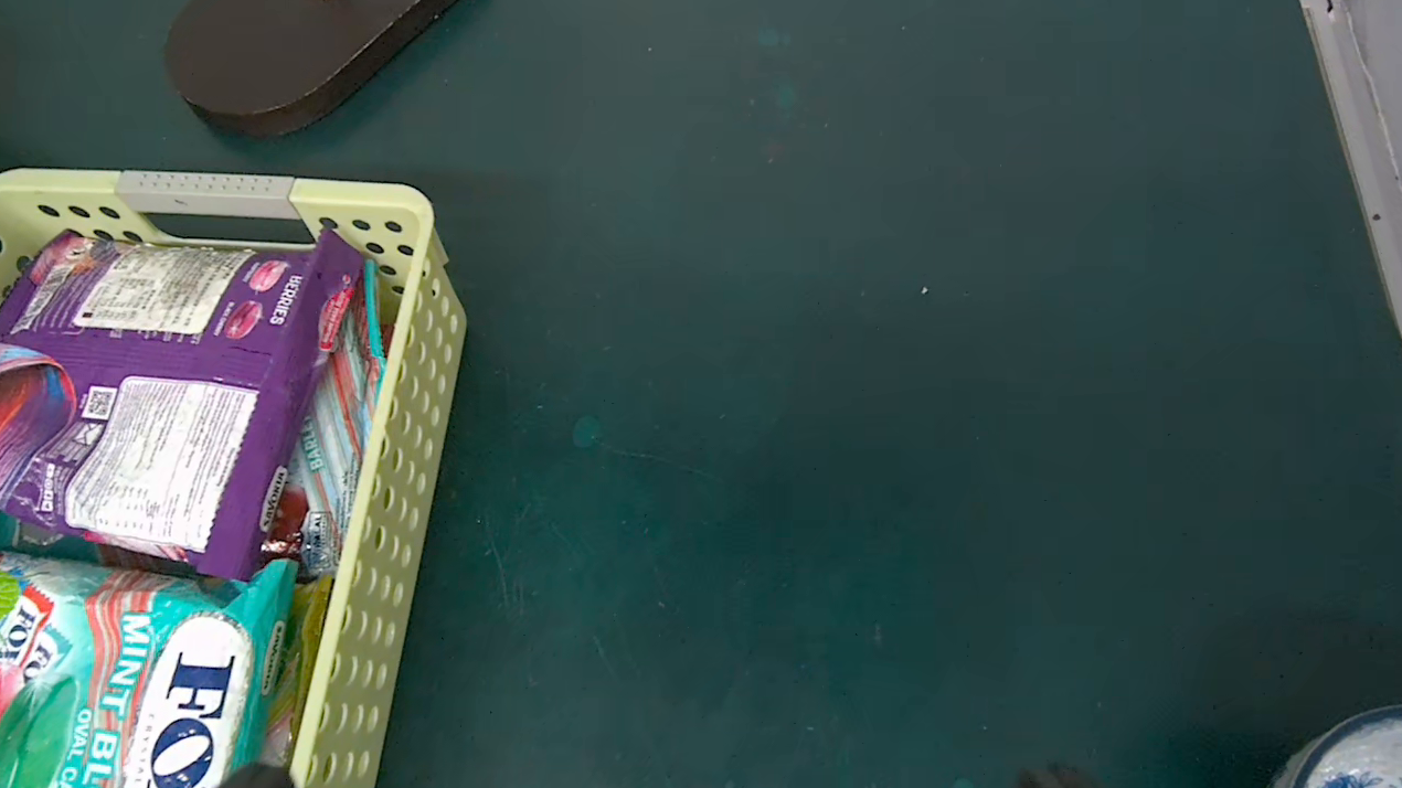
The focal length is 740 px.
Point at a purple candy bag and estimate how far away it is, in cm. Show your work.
Position in the image: (113, 425)
Edges: (96, 540), (138, 245)
Apparent size = √((138 − 96)² + (540 − 245)²) = 298 px
Real size ≈ 12.7 cm
Distance = focal length × real size / apparent size = 740 × 12.7 / 298 = 31.5 cm
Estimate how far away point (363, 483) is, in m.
0.268
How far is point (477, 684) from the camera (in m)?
0.317
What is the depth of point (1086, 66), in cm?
43.6
